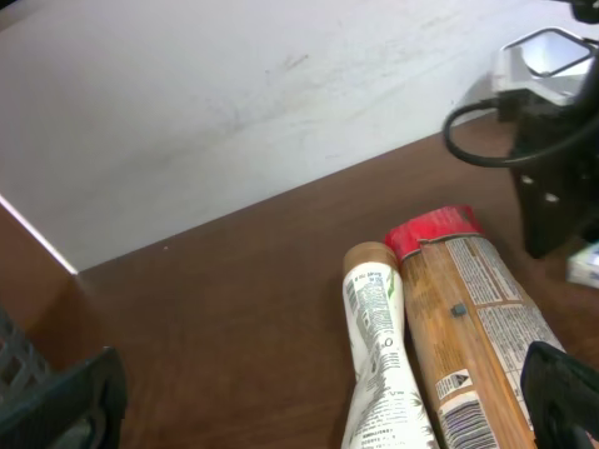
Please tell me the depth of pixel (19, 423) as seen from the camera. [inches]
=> 2.7 in.
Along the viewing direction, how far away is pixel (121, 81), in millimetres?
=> 577 mm.
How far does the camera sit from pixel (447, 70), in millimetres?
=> 541 mm.
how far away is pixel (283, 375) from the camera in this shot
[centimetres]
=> 33.1 cm.
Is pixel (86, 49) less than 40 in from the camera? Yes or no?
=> Yes.
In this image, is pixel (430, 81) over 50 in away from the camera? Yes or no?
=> No.
